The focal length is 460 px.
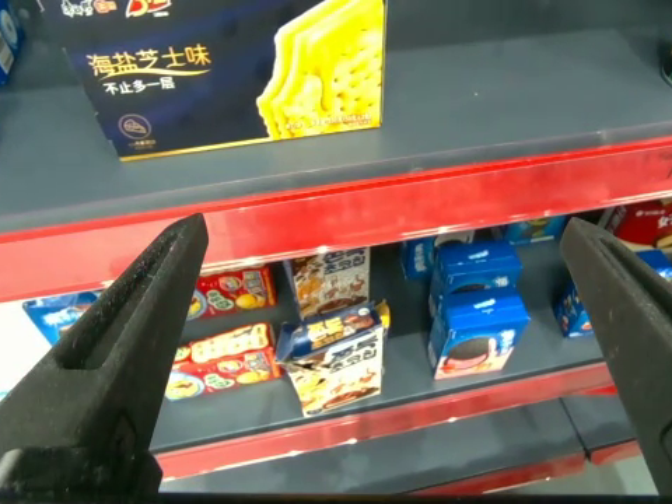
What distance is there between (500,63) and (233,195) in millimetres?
218

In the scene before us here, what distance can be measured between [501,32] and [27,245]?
1.177 feet

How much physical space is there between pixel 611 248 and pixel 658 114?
24.9cm

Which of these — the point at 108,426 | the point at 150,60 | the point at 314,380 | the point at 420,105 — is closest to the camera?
the point at 108,426

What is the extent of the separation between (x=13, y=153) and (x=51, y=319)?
0.367 metres

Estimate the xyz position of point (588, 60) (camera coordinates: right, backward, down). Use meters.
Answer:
(0.186, -0.329, -0.141)

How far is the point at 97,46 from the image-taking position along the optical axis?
22.7cm

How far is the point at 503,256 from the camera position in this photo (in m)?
0.555

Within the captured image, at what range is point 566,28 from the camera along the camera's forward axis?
0.358 metres

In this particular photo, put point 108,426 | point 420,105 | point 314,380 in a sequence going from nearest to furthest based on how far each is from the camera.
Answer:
point 108,426 < point 420,105 < point 314,380

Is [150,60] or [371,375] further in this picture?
[371,375]

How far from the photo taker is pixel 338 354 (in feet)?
1.589

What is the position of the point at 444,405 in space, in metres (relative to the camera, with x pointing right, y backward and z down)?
(0.141, -0.582, 0.198)

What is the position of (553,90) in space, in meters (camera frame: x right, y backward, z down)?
(0.150, -0.309, -0.111)

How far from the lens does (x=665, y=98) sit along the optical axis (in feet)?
0.986

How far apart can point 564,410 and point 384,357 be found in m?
0.568

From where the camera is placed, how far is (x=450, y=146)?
0.907 feet

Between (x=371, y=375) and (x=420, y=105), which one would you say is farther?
(x=371, y=375)

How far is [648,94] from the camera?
0.303m

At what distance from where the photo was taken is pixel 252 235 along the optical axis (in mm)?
268

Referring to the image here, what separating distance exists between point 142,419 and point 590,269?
4.15 inches

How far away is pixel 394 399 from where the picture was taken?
576mm

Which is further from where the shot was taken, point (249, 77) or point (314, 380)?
point (314, 380)
